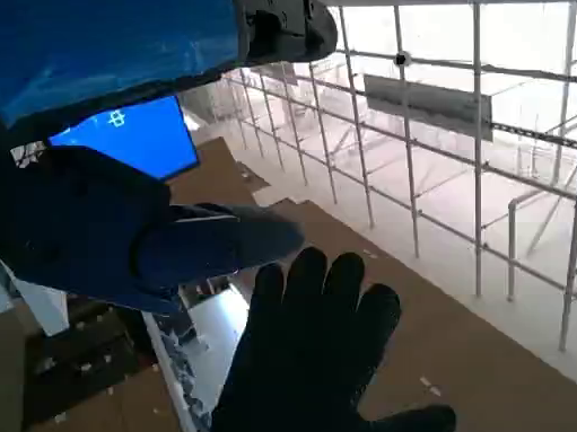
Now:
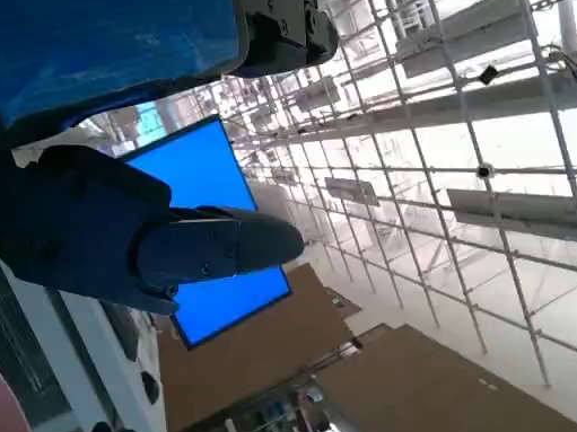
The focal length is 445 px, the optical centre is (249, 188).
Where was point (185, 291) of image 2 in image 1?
hidden
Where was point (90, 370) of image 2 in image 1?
out of view
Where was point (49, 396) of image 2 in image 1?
out of view
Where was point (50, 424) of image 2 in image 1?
out of view
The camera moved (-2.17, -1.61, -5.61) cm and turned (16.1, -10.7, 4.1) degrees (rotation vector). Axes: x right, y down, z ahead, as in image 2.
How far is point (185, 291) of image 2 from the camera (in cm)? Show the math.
Match in image 1: hidden, so can't triangulate
Estimated depth ≈ 119.5 cm
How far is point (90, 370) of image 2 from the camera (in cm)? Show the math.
Match in image 1: out of view, so can't triangulate
Estimated depth ≈ 98.4 cm
